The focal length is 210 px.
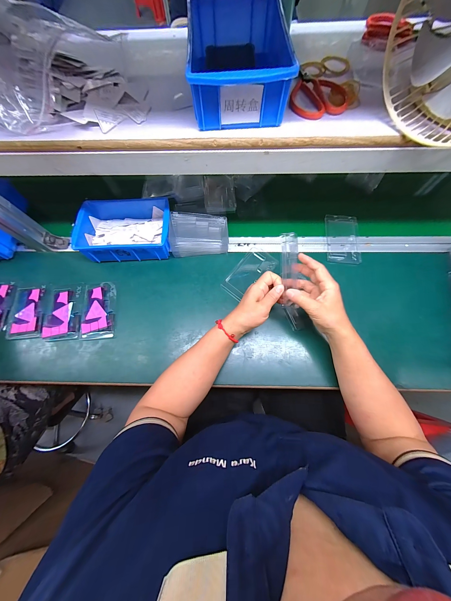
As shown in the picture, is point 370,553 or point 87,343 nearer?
point 370,553

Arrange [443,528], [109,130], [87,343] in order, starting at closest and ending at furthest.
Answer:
[443,528] < [109,130] < [87,343]

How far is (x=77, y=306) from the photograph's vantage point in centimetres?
46.3

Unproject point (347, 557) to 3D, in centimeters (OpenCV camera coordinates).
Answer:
(9.4, 19.7, 16.0)

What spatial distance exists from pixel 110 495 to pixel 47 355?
1.240 ft

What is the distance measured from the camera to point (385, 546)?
0.152 m

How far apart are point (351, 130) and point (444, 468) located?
45.8 centimetres

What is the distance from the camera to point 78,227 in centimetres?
45.9

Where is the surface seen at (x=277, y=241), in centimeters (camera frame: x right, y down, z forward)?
(12.4, -14.1, 50.0)

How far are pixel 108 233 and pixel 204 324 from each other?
30.6 cm

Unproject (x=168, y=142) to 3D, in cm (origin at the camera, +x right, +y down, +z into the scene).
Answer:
(-8.3, -23.0, 30.5)

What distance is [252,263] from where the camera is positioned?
48.9 cm

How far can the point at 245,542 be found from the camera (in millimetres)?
146

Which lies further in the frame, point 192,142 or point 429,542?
point 192,142

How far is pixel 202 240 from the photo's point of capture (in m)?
0.468

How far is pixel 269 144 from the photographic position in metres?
0.304

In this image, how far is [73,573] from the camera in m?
0.133

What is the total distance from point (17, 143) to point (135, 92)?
192mm

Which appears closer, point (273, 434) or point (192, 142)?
point (273, 434)

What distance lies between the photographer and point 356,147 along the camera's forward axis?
304 mm

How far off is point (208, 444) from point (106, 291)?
14.98 inches

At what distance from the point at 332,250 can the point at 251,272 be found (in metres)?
0.197

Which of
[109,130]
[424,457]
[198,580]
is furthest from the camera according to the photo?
[109,130]
